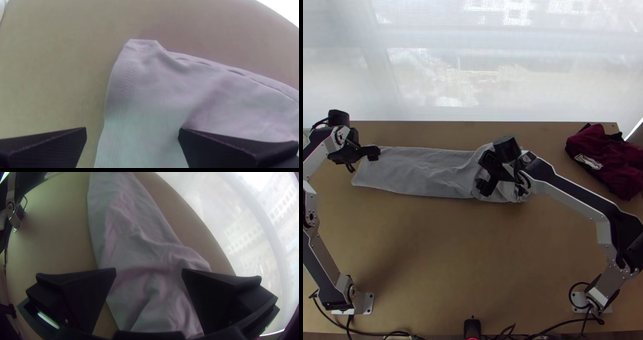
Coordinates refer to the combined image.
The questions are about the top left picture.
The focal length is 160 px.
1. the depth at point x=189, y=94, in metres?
Approximately 0.132 m.
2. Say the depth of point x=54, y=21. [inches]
Approximately 6.0 in.
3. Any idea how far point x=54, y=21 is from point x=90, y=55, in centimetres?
Approximately 6.7 cm.
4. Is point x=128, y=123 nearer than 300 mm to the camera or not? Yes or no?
Yes.
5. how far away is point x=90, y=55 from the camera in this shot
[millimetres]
Approximately 151 mm.
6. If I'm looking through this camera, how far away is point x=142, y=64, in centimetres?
Approximately 14.0 cm.
